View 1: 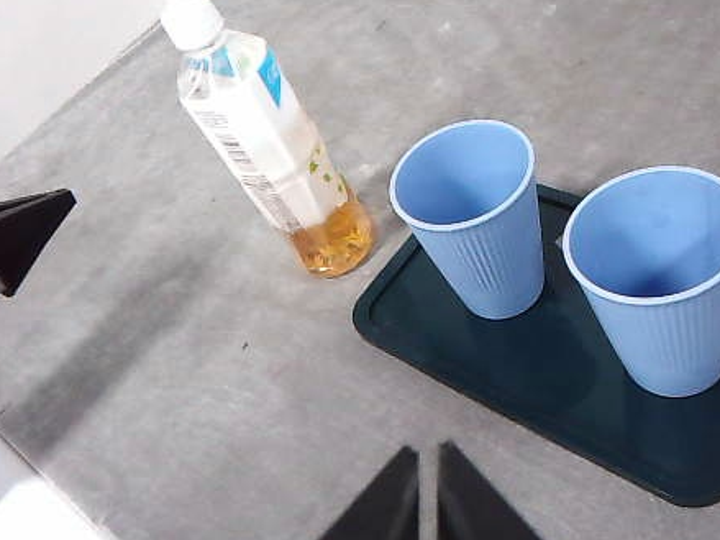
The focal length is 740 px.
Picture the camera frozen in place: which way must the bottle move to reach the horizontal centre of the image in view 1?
right
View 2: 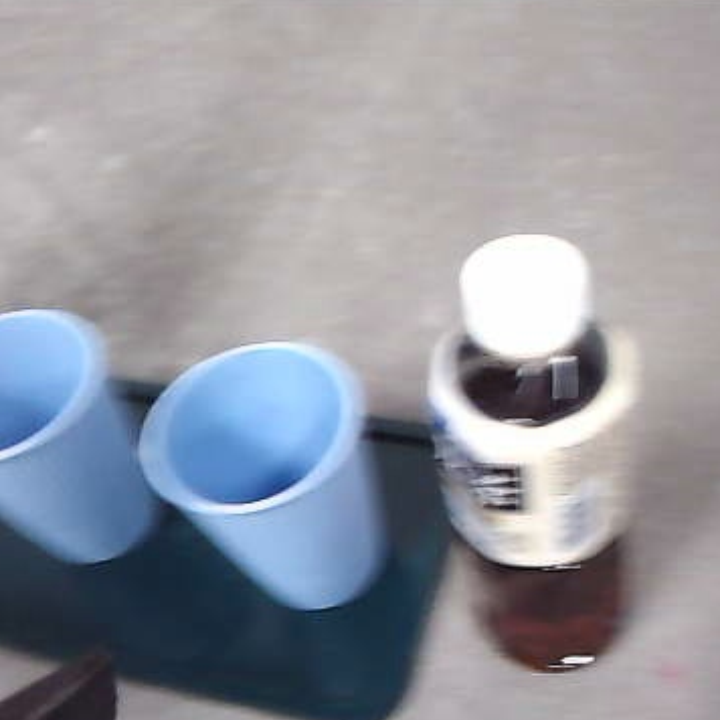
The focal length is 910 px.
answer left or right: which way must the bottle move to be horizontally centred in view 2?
left
